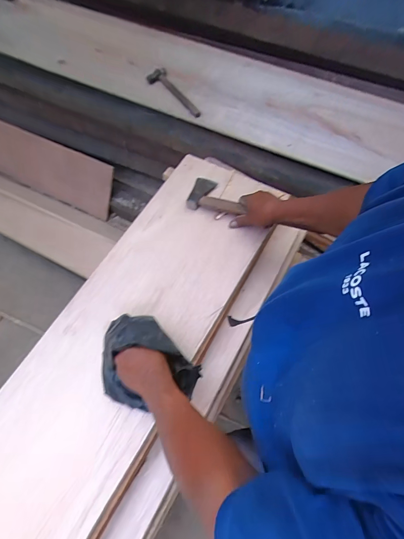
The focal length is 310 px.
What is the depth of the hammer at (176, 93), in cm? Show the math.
Edges: (155, 69), (195, 118)
Real span parallel to the image plane ≈ 27.7 cm
Apparent span = √((195 - 155)² + (118 - 69)²) = 63 px
Depth = focal length × real span / apparent span = 310 × 27.7 / 63 = 136.3 cm
